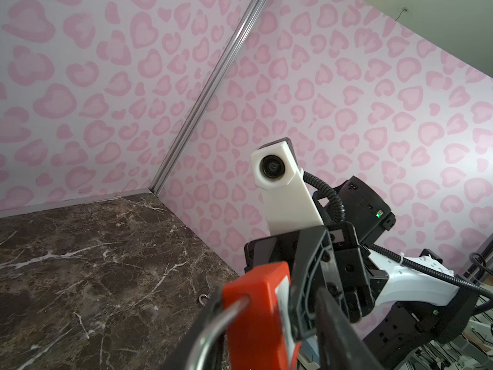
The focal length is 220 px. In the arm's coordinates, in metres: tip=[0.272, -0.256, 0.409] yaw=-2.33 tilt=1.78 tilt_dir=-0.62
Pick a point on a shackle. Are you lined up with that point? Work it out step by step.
Shackle: pixel (215, 321)
Where the gripper would land, going straight down: (267, 301)
Offset right in the image ≈ -0.020 m
Offset up in the image ≈ -0.021 m
Image right, in the arm's axes = (cos(yaw), sin(yaw)) = (cos(-2.33), sin(-2.33)) = (-0.688, -0.725)
Image up, in the arm's axes = (-sin(yaw), cos(yaw)) = (0.725, -0.688)
Move = offset right * image right + offset up * image up = -0.020 * (-0.688, -0.725) + (-0.021) * (0.725, -0.688) = (-0.001, 0.029) m
Target = tip + move = (0.272, -0.256) + (-0.001, 0.029) = (0.271, -0.227) m
Length of the move = sqrt((-0.001)^2 + 0.029^2) = 0.029 m
Lined up (within 0.02 m)? 0.029 >= 0.02, so no
